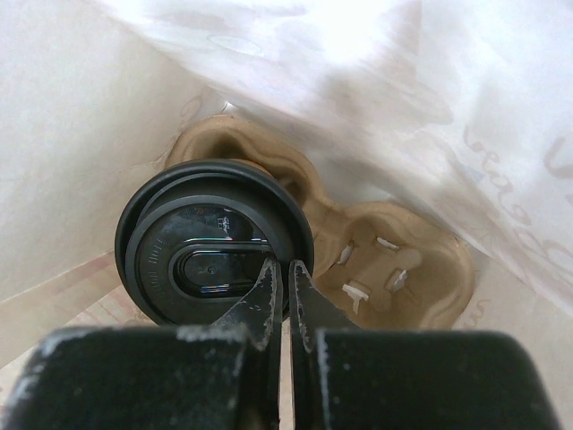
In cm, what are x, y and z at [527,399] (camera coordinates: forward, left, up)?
(3.0, -2.1, -1.6)

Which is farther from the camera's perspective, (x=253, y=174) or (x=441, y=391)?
(x=253, y=174)

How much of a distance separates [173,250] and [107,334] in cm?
11.0

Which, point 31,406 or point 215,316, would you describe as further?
point 215,316

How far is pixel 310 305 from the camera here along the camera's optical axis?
92 millimetres

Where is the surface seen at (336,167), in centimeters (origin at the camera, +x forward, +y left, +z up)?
(26.4, -3.5, 3.8)

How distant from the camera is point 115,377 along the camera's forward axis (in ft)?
0.103

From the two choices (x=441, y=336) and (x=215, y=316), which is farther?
(x=215, y=316)

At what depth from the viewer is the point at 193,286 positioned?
151 mm

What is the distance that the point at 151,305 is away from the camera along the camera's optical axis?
151 millimetres

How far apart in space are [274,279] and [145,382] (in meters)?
0.084

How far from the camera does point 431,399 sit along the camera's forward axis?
0.030 meters

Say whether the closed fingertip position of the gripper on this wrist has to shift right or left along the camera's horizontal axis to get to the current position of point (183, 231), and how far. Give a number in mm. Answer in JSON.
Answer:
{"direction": "left", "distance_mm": 40}

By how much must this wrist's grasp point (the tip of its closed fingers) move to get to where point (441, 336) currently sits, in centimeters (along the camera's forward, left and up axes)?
(-11.5, -1.7, 0.8)

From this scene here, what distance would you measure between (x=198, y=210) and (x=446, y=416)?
0.386 ft

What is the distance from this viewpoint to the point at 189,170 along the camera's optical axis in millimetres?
135

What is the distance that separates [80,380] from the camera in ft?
0.103

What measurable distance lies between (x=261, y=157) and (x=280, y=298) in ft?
0.406

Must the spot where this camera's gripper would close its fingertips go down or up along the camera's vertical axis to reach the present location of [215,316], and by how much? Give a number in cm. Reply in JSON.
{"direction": "down", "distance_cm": 2.4}

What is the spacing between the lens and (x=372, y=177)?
0.829 ft

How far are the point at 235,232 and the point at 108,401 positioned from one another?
111 mm

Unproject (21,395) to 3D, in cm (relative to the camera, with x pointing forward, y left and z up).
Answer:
(3.1, 2.4, -1.6)

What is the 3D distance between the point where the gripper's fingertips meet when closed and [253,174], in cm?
4.1

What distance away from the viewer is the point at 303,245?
0.498 feet

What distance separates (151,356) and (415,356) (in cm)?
2.5
